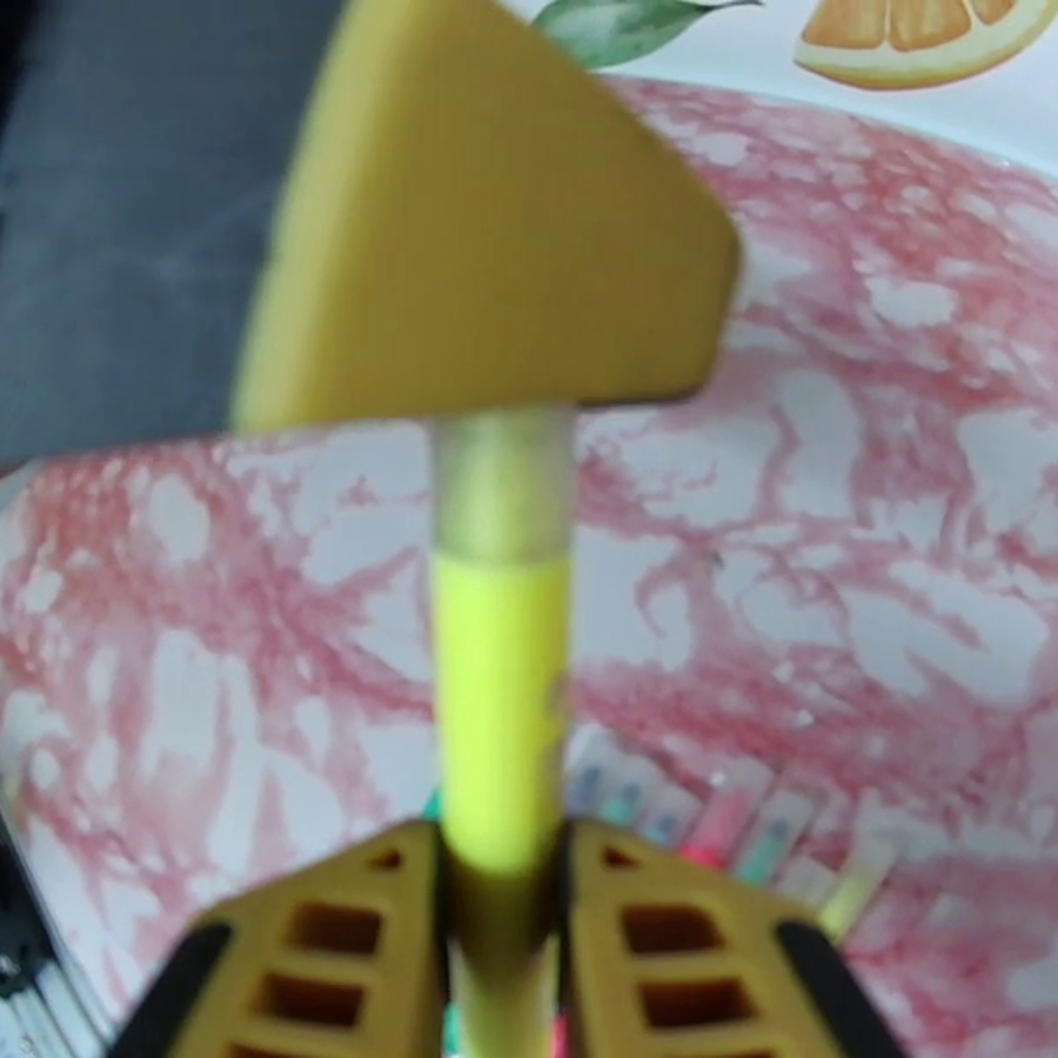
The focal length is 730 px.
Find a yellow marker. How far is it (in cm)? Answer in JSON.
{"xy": [503, 465], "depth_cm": 7.3}
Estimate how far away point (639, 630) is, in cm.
27.2
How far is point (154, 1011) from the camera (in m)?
0.045
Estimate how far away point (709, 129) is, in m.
0.441
